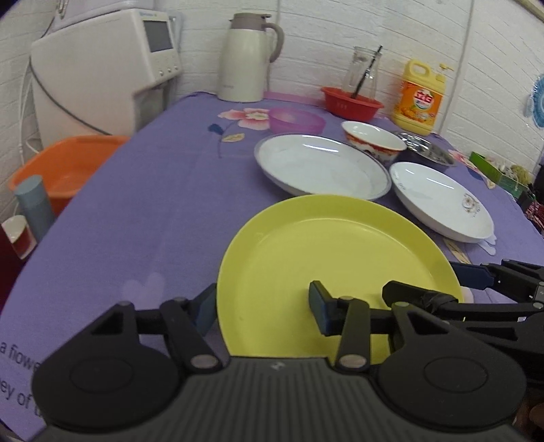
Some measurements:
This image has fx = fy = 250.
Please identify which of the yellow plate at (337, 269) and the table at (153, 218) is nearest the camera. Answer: It looks like the yellow plate is nearer.
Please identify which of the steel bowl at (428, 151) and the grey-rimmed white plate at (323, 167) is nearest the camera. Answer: It looks like the grey-rimmed white plate is nearer.
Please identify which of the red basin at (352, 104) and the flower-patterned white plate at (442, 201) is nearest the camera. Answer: It looks like the flower-patterned white plate is nearer.
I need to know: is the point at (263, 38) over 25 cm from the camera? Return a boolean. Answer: True
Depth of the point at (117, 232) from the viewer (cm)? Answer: Maybe 20.3 cm.
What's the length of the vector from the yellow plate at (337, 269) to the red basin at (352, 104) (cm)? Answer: Somewhere around 53.5 cm.
